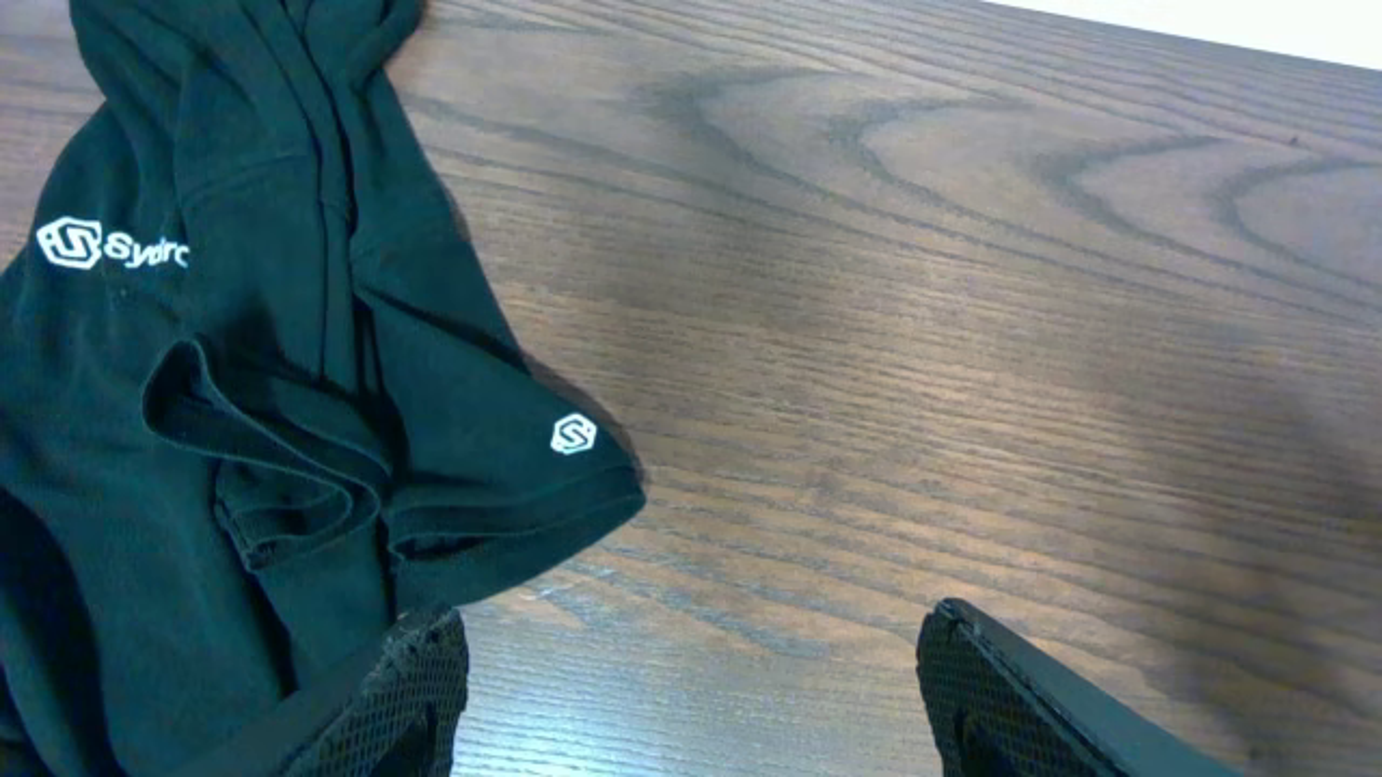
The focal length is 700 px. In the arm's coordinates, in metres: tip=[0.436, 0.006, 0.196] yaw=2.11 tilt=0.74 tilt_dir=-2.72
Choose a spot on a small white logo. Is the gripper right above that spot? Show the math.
Small white logo: pixel (70, 236)
Where the gripper would land: (641, 607)
Error right in the image ≈ -0.244 m
Error up in the image ≈ 0.147 m
Image right, in the arm's axes = (cos(yaw), sin(yaw)) = (cos(2.11), sin(2.11)) = (-0.513, 0.858)
Image up, in the arm's axes = (-sin(yaw), cos(yaw)) = (-0.858, -0.513)
Move = error right × image right + error up × image up = -0.244 × (-0.513, 0.858) + 0.147 × (-0.858, -0.513) = (-0.001, -0.285) m
New position = tip + move = (0.436, 0.006) + (-0.001, -0.285) = (0.435, -0.279) m
Length of the move = √((-0.001)² + (-0.285)²) = 0.285 m
Lined up (within 0.02 m)? 0.285 ≥ 0.02, so no
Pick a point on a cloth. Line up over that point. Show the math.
Cloth: pixel (299, 465)
Where the gripper would land: (641, 607)
Error right in the image ≈ -0.127 m
Error up in the image ≈ 0.049 m
Image right, in the arm's axes = (cos(yaw), sin(yaw)) = (cos(2.11), sin(2.11)) = (-0.513, 0.858)
Image up, in the arm's axes = (-sin(yaw), cos(yaw)) = (-0.858, -0.513)
Move = error right × image right + error up × image up = -0.127 × (-0.513, 0.858) + 0.049 × (-0.858, -0.513) = (0.023, -0.134) m
New position = tip + move = (0.436, 0.006) + (0.023, -0.134) = (0.459, -0.128) m
Length of the move = √(0.023² + (-0.134)²) = 0.136 m
Lined up before moving (within 0.02 m)? 0.136 ≥ 0.02, so no
